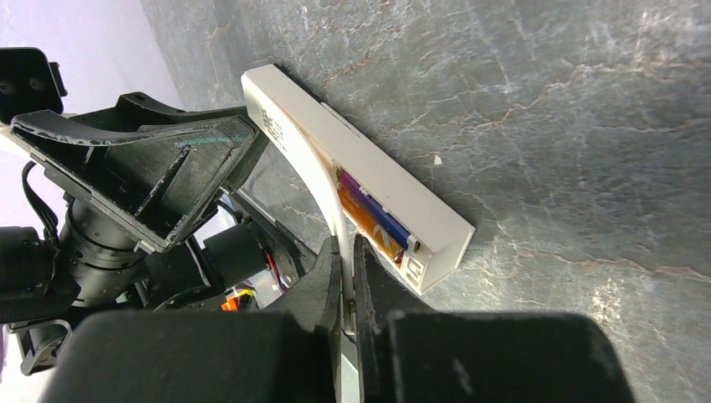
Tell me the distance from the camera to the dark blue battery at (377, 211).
14.0 centimetres
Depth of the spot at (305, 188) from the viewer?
26.6 centimetres
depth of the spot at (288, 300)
8.2 centimetres
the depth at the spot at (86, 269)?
24.6 centimetres
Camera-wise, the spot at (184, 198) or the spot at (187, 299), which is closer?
the spot at (184, 198)
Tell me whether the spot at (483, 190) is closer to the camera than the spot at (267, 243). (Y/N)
Y
